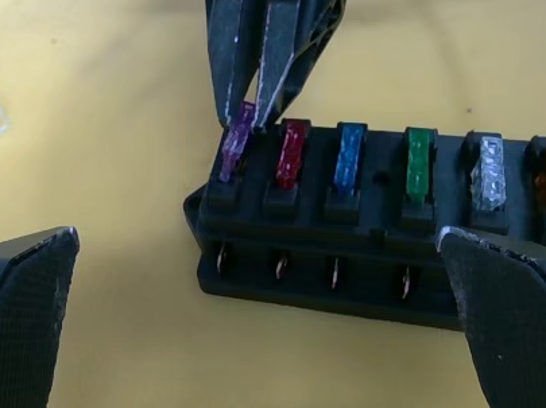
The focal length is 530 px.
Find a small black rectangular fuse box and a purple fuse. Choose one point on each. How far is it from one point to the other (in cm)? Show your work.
Small black rectangular fuse box: pixel (310, 243), depth ≈ 13.2 cm
Purple fuse: pixel (241, 128), depth ≈ 14.1 cm
Difference in the image plane ≈ 3.4 cm
Depth difference = 14.1 − 13.2 = 0.9 cm
Straight-line distance = √(difference in the image plane² + depth difference²) = √(3.4² + 0.9²) = 3.5 cm
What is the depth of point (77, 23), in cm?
24.0
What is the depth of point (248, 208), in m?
0.135
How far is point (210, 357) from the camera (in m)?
0.140
